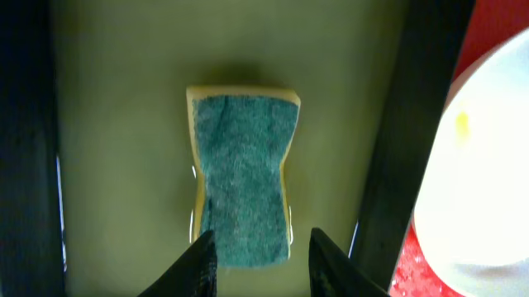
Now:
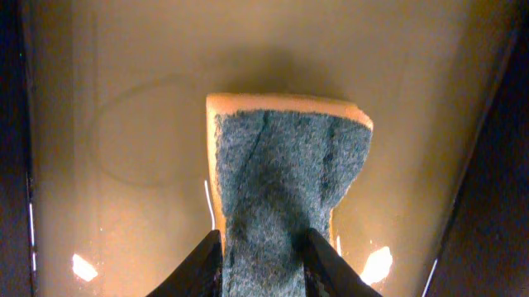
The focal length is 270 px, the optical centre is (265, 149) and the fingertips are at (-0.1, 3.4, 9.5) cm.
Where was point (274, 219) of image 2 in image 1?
[235, 169]
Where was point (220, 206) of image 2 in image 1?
[199, 164]
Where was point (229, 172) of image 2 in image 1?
[203, 138]
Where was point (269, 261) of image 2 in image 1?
[234, 200]
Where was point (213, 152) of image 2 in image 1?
[192, 125]
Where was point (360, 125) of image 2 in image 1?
[289, 103]
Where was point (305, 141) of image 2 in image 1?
[253, 115]
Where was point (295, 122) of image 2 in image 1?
[245, 102]
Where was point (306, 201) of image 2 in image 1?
[257, 156]
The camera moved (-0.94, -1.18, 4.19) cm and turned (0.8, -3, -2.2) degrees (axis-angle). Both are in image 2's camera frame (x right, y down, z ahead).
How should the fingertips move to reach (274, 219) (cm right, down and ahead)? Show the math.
Same point in image 1: (235, 169)
Lens distortion: small
Without the rotation = (235, 169) rotated by (-0.8, 3, 2.2) degrees = (248, 172)
Disparity in y = 172 - 219 = -47 px
Pixels from centre = 172 - 149 = 23 px
Depth = (focal length × move down - pixels from centre × move ahead) / disparity = (270 × (-1.18) - 23 × 4.19) / (-47) = (-318.6 - 96.37) / (-47) = -414.97 / (-47) = 8.8 cm
Right of the camera = (x - centre x) × depth / focal length = (274 - 265) × 8.8 / 270 = 0.3 cm
Down from the camera = (y - centre y) × depth / focal length = (219 - 149) × 8.8 / 270 = 2.3 cm
From the fingertips = (right, down, depth) - fingertips = (0.3, 2.3, 8.8) - (-0.1, 3.4, 9.5) = (0.4, -1.1, -0.7) cm
Between the fingers? maybe
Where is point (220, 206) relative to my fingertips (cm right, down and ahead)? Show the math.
Same point in image 1: (199, 164)
Lens distortion: small
Without the rotation = (199, 164) rotated by (-0.8, 3, 2.2) degrees = (213, 165)
Disparity in y = 165 - 206 = -41 px
Pixels from centre = 165 - 149 = 16 px
Depth = (focal length × move down - pixels from centre × move ahead) / disparity = (270 × (-1.18) - 16 × 4.19) / (-41) = (-318.6 - 67.04) / (-41) = -385.64 / (-41) = 9.4 cm
Right of the camera = (x - centre x) × depth / focal length = (220 - 265) × 9.4 / 270 = -1.6 cm
Down from the camera = (y - centre y) × depth / focal length = (206 - 149) × 9.4 / 270 = 2.0 cm
From the fingertips = (right, down, depth) - fingertips = (-1.6, 2.0, 9.4) - (-0.1, 3.4, 9.5) = (-1.5, -1.4, -0.1) cm
Between the fingers? maybe
